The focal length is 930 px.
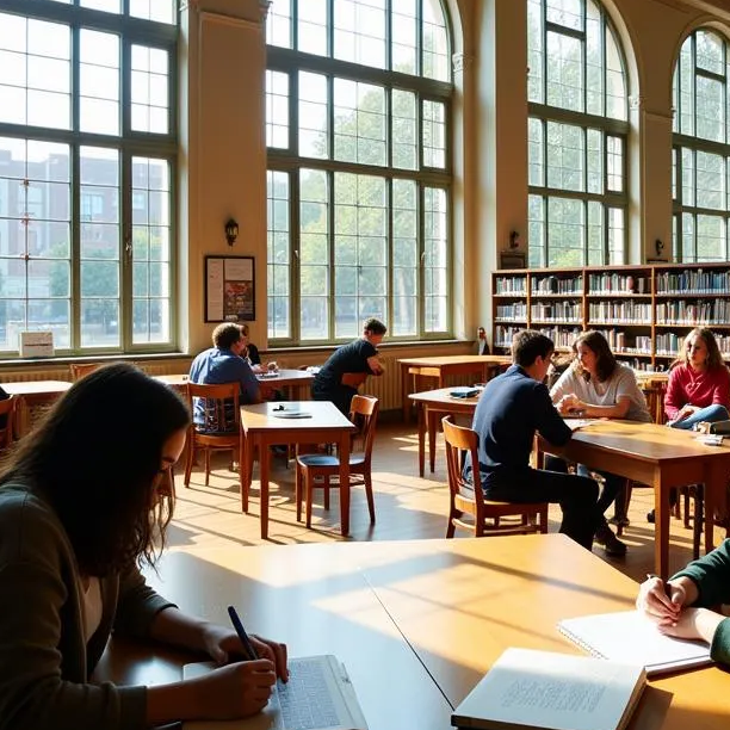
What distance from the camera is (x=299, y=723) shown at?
138 cm

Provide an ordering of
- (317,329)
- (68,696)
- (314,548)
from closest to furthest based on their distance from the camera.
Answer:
1. (68,696)
2. (314,548)
3. (317,329)

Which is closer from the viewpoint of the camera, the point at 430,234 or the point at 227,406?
the point at 227,406

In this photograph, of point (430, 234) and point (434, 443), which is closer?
point (434, 443)

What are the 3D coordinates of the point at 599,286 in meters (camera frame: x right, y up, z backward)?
(2.48, 0.83, -9.61)

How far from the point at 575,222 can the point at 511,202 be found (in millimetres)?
1603

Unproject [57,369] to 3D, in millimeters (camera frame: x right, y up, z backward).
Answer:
(-2563, -31, -7920)

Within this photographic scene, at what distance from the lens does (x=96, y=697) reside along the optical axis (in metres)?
1.31

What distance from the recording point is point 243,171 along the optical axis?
8939mm

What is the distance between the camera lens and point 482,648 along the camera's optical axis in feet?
5.50

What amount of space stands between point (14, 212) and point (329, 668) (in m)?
7.22

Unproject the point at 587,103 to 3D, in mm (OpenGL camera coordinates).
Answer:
(2954, 3476, -12048)

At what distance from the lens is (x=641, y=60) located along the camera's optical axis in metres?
12.4

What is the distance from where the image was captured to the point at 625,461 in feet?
13.2

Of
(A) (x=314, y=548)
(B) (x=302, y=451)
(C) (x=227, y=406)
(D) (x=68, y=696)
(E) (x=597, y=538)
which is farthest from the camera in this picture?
(B) (x=302, y=451)

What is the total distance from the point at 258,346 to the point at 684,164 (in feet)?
24.9

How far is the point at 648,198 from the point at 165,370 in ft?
24.2

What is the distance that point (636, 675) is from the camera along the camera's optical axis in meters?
1.47

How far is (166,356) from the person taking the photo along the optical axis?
8.55 m

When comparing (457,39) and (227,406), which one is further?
(457,39)

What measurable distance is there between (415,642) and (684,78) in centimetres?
1328

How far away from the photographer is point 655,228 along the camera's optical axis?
41.5 ft

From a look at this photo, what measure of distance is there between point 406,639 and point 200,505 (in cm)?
470
